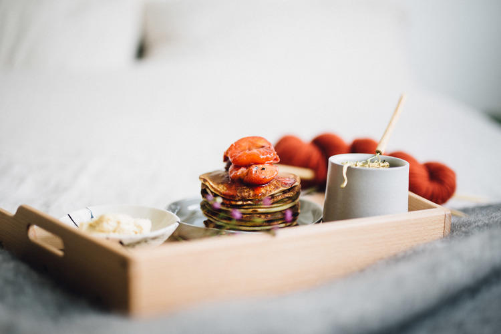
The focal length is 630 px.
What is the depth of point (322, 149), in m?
0.90
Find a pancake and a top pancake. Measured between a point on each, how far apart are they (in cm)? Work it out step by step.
Pancake: pixel (249, 202), depth ≈ 63.8 cm
Top pancake: pixel (244, 190), depth ≈ 64.5 cm
Offset in the image plane ≈ 1.3 cm
Depth offset = 64.5 − 63.8 = 0.7 cm
Distance = √(offset in the image plane² + depth offset²) = √(1.3² + 0.7²) = 1.5 cm
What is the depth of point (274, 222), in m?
0.65
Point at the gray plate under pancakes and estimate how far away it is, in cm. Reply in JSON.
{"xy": [198, 218], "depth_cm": 70.5}
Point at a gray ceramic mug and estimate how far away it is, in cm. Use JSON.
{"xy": [365, 188], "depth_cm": 63.1}
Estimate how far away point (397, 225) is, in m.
0.60
